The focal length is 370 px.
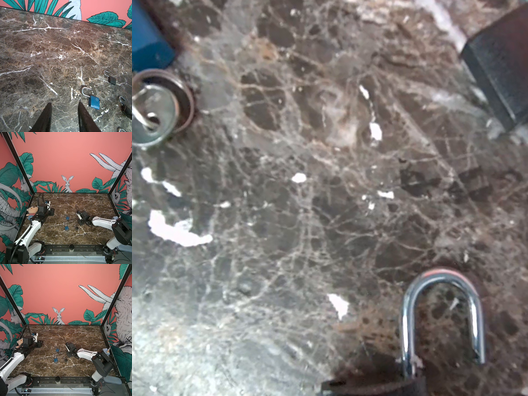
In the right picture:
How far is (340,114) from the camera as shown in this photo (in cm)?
12.6

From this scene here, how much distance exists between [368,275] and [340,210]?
0.022 m

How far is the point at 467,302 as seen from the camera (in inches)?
4.30

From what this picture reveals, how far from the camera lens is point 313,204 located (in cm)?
12.3

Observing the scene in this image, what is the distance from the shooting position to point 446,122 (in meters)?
0.120

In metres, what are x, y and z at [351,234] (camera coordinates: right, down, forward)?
(0.008, 0.012, 0.120)

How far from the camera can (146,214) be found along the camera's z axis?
13.2cm

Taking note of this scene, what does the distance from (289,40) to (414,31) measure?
4.2 cm

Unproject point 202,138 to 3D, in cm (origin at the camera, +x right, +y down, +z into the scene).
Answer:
(-4.1, -1.7, 13.2)

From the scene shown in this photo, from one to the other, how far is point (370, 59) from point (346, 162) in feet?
0.109

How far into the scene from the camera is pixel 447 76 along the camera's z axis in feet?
0.401

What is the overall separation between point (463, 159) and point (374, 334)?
6.1 cm

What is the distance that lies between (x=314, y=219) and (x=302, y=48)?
54mm

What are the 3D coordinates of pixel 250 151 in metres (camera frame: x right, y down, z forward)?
(-0.025, -0.014, 0.129)

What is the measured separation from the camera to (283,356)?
118mm

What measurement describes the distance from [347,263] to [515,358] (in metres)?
0.062

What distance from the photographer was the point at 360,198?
121 mm

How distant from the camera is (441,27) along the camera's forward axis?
0.409 feet
